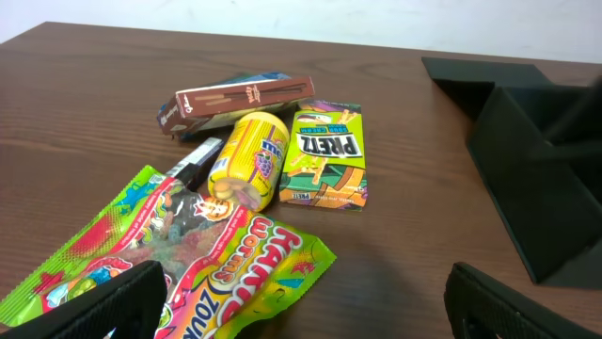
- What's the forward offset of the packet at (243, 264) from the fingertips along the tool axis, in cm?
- approx. 9.2 cm
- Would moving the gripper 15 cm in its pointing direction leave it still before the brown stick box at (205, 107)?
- yes
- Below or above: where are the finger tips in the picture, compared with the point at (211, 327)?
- above
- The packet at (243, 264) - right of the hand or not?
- no
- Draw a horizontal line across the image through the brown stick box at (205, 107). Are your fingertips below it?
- yes
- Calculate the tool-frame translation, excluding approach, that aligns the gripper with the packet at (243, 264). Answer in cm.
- left: 4.2 cm, down: 8.1 cm
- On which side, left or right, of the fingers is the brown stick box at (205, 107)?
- left
